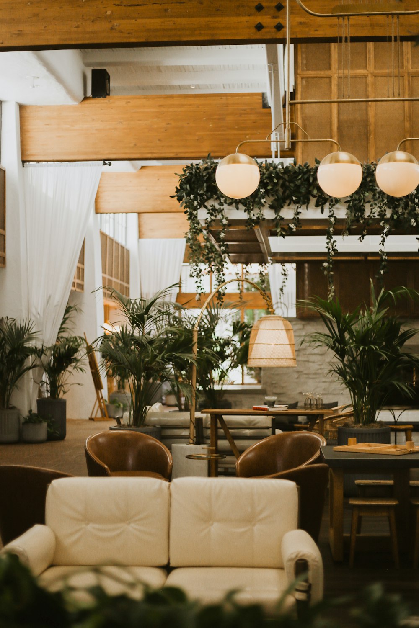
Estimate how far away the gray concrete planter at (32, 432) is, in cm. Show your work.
Opposite edges: (21, 432), (47, 432)
Actual size ≈ 38.9 cm
Size in pixels = 47 - 21 = 26 px
Focal length ≈ 670 px
Distance = focal length * actual size / size in pixels = 670 * 38.9 / 26 = 1002.4 cm
